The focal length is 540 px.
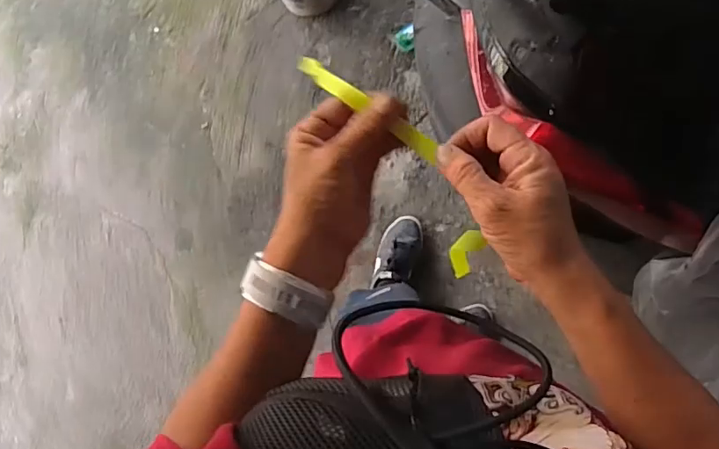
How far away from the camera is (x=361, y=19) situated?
1.530m

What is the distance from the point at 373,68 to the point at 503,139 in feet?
3.965

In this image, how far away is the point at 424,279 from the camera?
4.615 feet

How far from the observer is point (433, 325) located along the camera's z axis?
2.288 ft

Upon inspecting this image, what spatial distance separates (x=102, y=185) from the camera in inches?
61.50

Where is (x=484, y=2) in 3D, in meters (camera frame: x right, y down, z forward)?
(0.129, -0.240, 0.538)

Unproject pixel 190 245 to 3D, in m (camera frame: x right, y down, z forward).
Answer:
(-0.495, 0.061, 1.529)

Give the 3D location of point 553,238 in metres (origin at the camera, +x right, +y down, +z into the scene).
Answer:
(0.125, 0.009, 0.334)

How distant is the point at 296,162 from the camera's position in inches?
15.14

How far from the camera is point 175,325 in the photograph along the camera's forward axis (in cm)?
150.4

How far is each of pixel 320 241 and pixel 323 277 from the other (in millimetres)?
30

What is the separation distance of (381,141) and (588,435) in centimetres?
26.1

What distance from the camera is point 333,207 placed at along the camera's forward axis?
1.259ft

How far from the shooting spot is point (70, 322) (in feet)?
4.997

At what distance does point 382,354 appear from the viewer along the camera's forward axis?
23.73 inches
